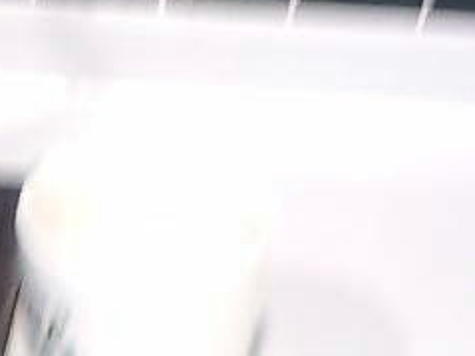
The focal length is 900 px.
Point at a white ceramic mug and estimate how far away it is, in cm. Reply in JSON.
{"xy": [134, 227], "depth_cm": 35.5}
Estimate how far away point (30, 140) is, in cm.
50.7
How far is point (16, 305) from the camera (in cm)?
39.4
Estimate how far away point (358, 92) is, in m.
0.555
